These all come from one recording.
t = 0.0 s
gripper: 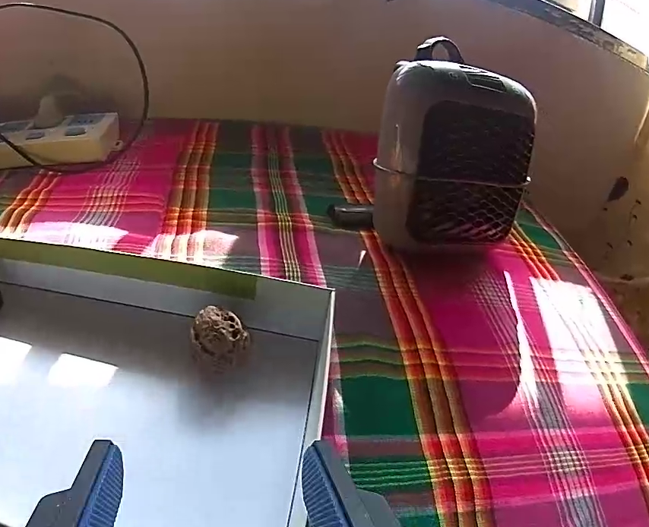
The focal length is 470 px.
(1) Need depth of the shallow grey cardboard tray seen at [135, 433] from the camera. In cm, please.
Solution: around 17.7 cm
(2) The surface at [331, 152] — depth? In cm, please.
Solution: around 47.2 cm
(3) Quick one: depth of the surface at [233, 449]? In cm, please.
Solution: around 18.2 cm
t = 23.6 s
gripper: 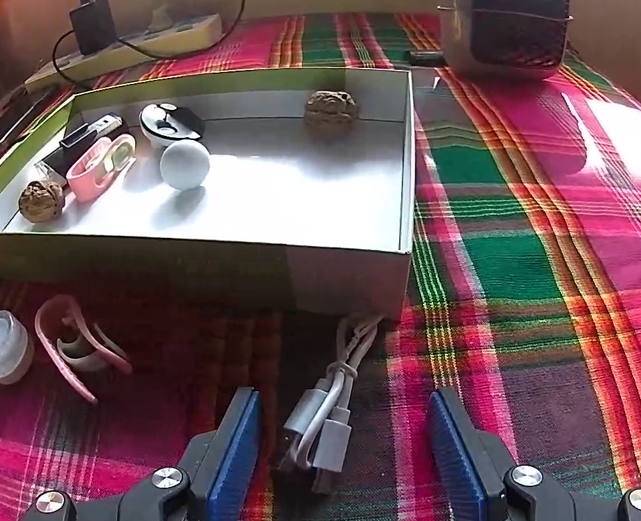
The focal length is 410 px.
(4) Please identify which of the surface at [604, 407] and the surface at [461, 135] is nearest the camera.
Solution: the surface at [604, 407]
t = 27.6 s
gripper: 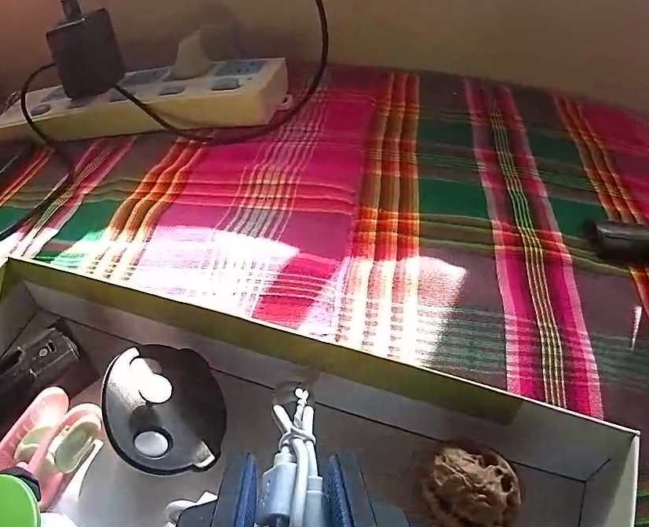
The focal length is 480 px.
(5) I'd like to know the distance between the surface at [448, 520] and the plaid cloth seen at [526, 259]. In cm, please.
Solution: around 14.0 cm
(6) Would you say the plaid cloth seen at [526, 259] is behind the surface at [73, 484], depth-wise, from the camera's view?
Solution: yes
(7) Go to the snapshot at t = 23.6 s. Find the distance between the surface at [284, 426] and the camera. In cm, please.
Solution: around 11.2 cm
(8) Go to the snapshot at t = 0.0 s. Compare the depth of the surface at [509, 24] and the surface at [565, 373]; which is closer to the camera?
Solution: the surface at [565, 373]
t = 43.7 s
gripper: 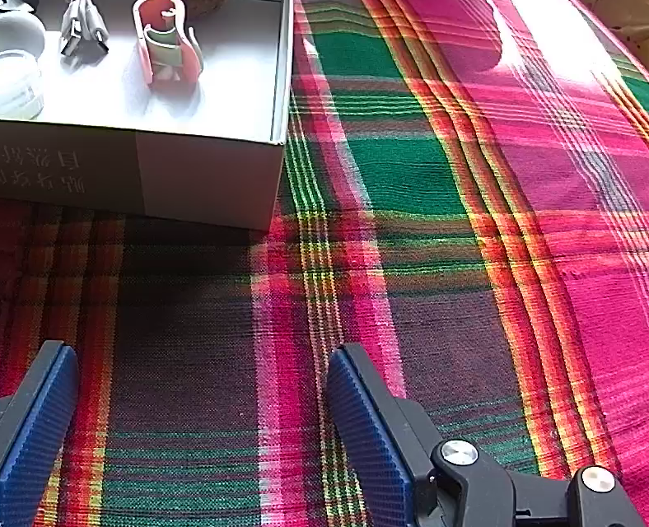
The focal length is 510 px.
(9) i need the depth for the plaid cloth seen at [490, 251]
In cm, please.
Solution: around 16.6 cm
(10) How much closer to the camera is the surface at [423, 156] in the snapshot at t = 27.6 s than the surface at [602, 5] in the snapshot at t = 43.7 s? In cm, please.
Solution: 28.8 cm
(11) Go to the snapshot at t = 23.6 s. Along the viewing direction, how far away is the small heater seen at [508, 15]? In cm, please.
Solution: around 25.1 cm
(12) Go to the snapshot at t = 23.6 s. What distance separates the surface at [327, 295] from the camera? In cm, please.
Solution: around 13.9 cm
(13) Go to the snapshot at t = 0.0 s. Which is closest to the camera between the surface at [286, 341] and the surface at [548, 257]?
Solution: the surface at [286, 341]
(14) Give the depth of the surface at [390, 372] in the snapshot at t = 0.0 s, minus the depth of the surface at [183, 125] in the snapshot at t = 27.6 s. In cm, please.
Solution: -8.2 cm
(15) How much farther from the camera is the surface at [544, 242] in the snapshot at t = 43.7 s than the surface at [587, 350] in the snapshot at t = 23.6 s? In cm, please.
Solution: 4.4 cm
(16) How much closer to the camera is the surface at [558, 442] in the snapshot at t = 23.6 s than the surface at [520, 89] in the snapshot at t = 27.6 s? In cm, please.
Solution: 26.3 cm
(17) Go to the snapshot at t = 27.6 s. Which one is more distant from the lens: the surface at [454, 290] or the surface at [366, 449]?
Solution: the surface at [454, 290]
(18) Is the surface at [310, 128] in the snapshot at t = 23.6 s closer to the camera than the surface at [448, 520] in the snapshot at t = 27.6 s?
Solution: no
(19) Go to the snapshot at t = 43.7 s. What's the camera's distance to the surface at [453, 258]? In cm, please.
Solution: around 16.0 cm
